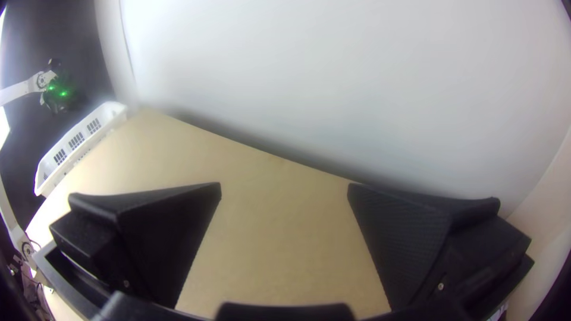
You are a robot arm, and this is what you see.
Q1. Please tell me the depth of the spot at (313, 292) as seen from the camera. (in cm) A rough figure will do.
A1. 25 cm

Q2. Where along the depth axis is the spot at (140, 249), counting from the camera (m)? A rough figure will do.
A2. 0.04 m

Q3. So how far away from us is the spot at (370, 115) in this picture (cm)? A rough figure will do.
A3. 45 cm

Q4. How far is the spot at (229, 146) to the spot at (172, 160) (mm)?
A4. 159 mm

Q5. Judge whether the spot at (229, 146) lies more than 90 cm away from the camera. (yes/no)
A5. No

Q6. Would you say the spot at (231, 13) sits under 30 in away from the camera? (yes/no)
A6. Yes

